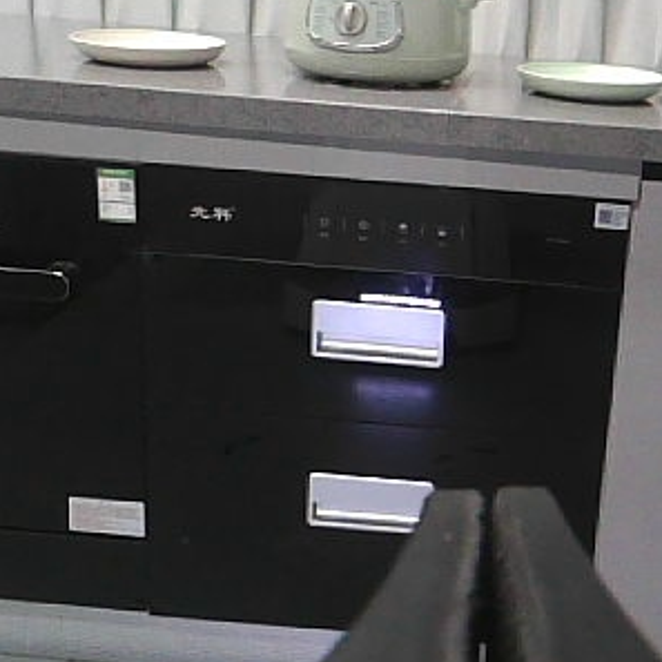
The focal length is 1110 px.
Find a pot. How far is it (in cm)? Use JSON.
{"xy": [355, 27], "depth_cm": 135.2}
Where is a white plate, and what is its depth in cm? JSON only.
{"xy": [163, 50], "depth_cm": 140.4}
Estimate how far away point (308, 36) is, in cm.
138.1
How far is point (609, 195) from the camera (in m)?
1.308
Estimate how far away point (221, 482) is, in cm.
146.3
